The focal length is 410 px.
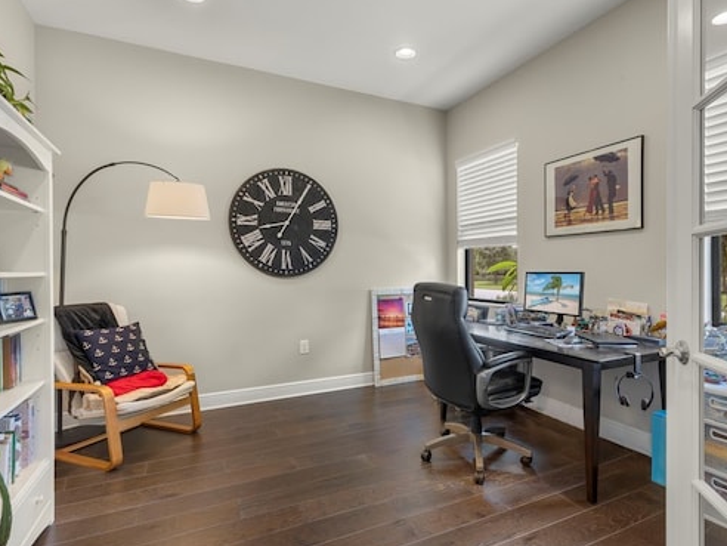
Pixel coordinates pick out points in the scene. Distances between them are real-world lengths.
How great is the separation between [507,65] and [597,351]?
8.01 feet

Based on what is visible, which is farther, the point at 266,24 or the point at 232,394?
the point at 232,394

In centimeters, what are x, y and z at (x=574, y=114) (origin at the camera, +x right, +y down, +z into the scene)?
(151, -113, 280)

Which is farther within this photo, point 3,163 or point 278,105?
point 278,105

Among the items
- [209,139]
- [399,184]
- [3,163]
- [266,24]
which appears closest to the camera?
[3,163]

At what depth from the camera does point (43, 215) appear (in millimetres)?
1945

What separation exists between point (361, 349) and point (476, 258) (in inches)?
58.2

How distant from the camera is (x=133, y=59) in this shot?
3242mm

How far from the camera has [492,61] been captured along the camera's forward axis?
3234 mm

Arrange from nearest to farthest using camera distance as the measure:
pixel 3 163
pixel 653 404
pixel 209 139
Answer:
pixel 3 163, pixel 653 404, pixel 209 139

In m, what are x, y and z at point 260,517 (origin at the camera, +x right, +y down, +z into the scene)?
(-0.47, 1.13, 1.93)

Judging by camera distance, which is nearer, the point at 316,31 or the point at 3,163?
the point at 3,163

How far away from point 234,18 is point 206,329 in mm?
2289

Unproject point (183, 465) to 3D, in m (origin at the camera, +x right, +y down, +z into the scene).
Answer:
(-1.04, 1.13, 2.48)

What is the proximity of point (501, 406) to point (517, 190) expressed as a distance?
1.90 metres

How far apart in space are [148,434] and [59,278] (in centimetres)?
126

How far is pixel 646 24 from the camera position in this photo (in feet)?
7.58

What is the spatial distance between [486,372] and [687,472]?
1.15 meters

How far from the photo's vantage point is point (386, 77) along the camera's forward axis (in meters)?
3.60

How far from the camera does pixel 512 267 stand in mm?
3504

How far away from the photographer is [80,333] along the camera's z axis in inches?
106

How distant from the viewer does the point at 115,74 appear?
3.20m

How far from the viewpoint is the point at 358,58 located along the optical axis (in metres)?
3.28
